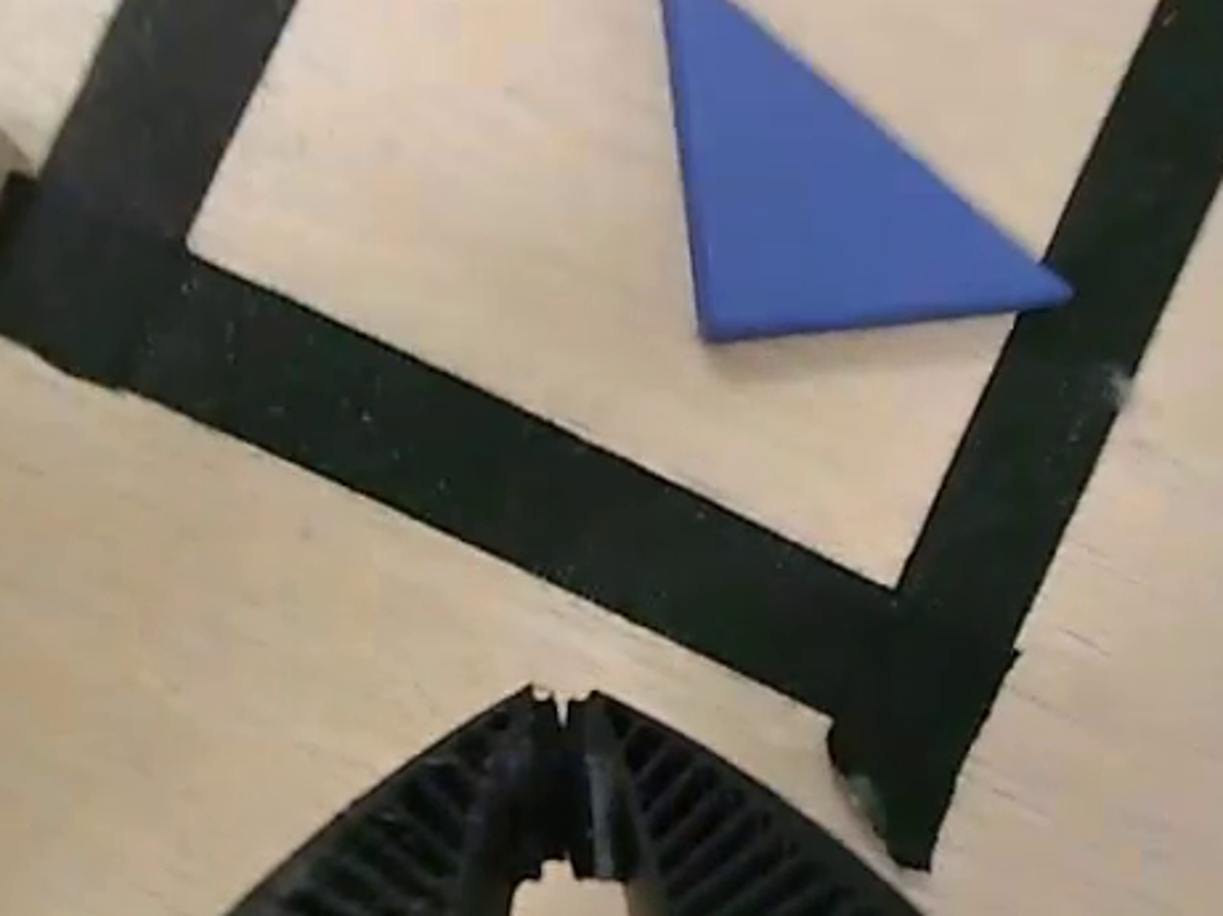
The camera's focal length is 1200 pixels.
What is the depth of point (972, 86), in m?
0.16
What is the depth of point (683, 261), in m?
0.16
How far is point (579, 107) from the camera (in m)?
0.15
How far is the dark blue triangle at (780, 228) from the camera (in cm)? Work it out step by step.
Actual size ≈ 3.4 cm
Opposite edges: (698, 326), (874, 117)
Size in pixels = √((874 - 698)² + (326 - 117)²) = 273 px
Depth = focal length × actual size / size in pixels = 1200 × 3.4 / 273 = 14.9 cm
